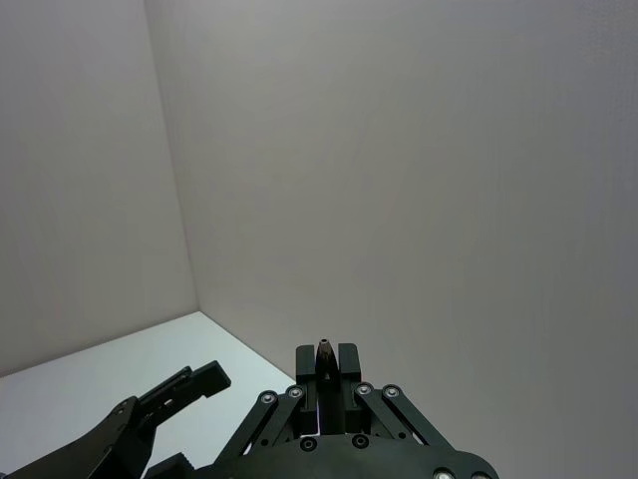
[request] Depth of the surface at x=142, y=171 from the viewer? Tell me briefly.
[reply] Looking through the camera, the surface at x=142, y=171 is about 842 millimeters away.
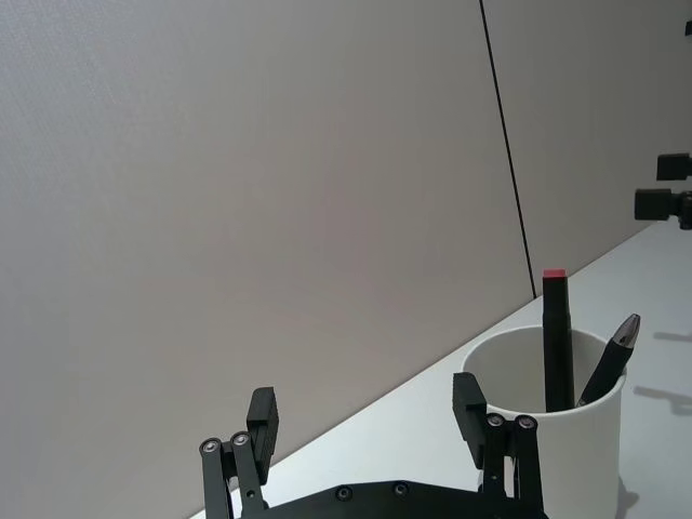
[request] Depth of the surface at x=22, y=484 from the viewer? Tell me briefly.
[reply] Looking through the camera, the surface at x=22, y=484 is about 302 millimeters away.
